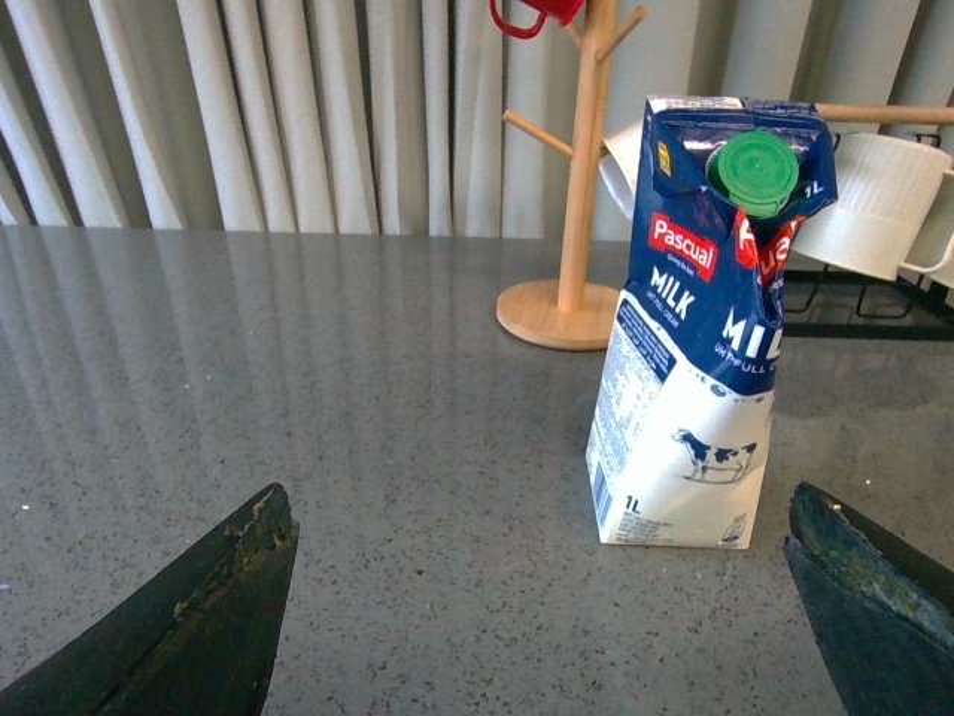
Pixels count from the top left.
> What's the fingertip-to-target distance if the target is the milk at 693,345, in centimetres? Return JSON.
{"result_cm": 15.9}
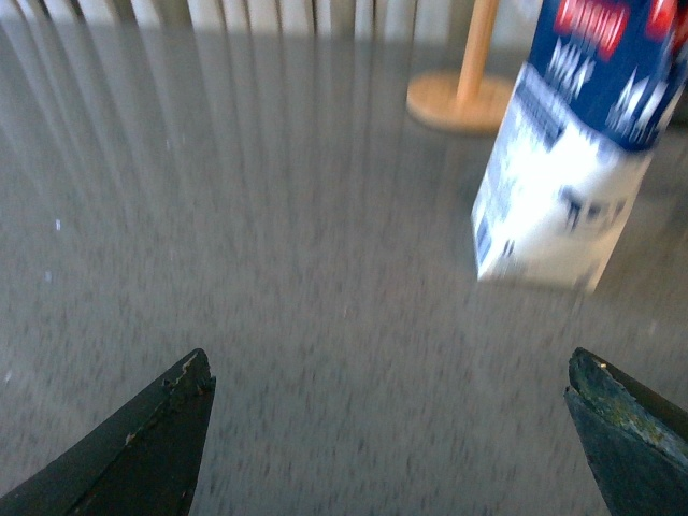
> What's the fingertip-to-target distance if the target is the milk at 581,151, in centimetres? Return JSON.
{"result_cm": 15.5}
